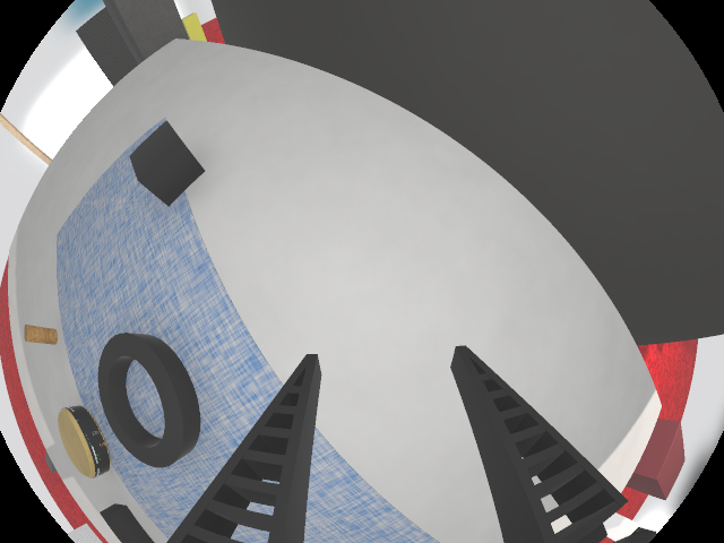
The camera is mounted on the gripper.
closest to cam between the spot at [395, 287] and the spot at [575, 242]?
spot at [395, 287]
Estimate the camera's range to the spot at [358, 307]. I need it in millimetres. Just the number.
165
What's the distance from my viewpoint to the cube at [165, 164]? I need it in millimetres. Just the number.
145
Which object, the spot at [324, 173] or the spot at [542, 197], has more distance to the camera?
spot at [542, 197]
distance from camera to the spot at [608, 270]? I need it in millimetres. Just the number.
278
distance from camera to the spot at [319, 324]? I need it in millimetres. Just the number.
161
